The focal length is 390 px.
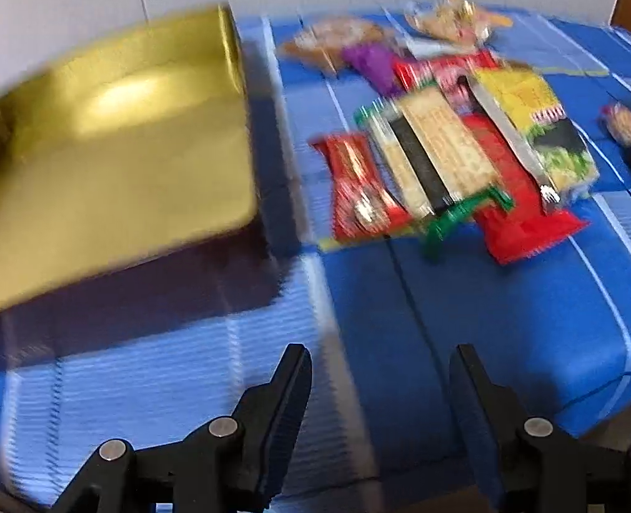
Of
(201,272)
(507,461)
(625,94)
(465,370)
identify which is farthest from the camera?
(625,94)

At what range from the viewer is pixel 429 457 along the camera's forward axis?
12.6 centimetres

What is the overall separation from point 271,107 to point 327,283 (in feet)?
0.504

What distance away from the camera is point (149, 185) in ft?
0.736

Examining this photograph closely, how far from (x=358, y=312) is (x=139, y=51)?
0.308 m

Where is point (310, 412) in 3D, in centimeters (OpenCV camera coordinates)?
(-0.3, 5.8, 13.6)

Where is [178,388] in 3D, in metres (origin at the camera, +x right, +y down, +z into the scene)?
(-0.059, 0.054, 0.147)

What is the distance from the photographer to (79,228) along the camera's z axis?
21.0cm

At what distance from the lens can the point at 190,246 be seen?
4.77 inches

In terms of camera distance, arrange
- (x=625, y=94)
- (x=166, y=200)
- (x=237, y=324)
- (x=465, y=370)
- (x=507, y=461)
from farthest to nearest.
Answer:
(x=625, y=94) → (x=166, y=200) → (x=237, y=324) → (x=465, y=370) → (x=507, y=461)

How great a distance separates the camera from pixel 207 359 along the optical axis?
0.505ft

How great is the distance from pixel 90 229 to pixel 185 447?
0.185m

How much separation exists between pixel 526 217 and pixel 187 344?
170mm

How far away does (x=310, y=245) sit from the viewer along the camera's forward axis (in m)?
0.184

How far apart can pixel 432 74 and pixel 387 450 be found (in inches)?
8.80

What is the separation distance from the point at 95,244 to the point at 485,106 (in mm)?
250

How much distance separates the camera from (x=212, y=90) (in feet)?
0.930

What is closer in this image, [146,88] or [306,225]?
[306,225]

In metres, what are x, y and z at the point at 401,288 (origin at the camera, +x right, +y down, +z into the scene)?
(0.037, 0.014, 0.165)

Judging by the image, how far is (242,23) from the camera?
37.1 cm

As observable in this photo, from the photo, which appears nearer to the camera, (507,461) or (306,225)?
(507,461)

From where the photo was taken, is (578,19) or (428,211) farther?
(578,19)

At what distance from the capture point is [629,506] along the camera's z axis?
0.043m
